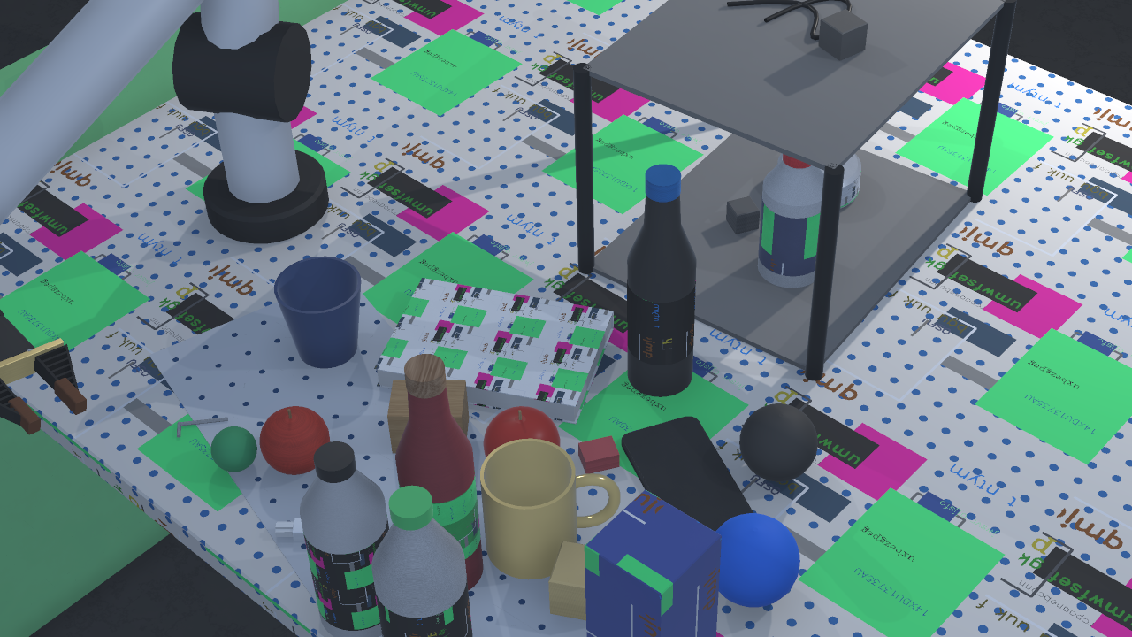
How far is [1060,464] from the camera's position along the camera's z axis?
148.6 cm

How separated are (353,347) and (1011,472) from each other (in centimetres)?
60.4

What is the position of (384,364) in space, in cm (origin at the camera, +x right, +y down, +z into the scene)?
(-16.6, 4.2, 156.6)

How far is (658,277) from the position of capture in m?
1.464

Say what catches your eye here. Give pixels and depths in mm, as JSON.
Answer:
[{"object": "cube", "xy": [843, 34], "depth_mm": 1512}, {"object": "cup", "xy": [317, 293], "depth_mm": 1611}]

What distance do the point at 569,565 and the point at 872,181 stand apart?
24.43 inches

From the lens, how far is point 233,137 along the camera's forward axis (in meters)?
1.676

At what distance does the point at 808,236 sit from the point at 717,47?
0.202m

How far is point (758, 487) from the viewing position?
1.474m

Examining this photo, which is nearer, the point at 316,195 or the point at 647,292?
the point at 647,292

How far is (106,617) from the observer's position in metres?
2.167

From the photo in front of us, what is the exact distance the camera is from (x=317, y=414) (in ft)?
4.899

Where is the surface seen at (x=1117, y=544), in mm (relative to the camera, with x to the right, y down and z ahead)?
(456, 187, 1418)

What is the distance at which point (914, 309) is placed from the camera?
1.637m

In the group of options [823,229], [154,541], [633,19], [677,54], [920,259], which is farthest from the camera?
[154,541]

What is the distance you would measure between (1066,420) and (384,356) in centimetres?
61.6

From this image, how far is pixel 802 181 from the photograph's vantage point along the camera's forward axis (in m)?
1.584

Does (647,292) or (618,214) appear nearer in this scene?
(647,292)
